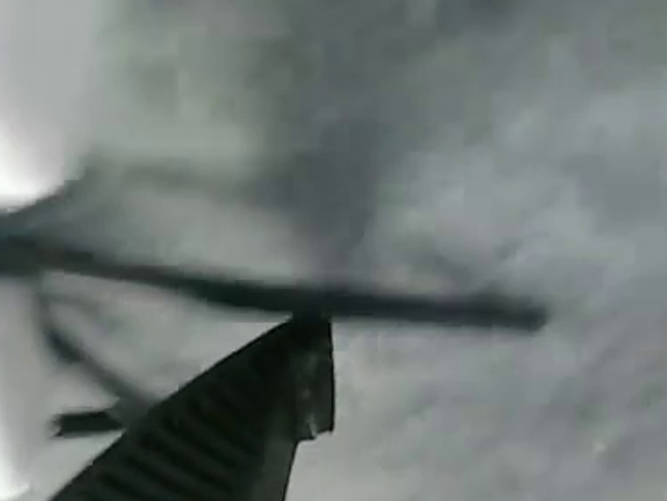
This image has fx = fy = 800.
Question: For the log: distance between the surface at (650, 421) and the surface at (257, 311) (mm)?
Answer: 77

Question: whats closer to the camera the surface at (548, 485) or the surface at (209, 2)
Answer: surface at (209, 2)

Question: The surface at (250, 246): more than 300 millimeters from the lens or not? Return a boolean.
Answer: False

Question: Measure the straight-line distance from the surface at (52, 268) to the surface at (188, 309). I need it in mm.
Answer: 21

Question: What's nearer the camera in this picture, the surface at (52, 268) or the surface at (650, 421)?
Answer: surface at (52, 268)

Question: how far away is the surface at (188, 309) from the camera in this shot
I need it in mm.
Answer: 128

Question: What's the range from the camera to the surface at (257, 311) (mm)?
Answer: 126

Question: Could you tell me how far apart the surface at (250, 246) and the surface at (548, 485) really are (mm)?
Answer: 93

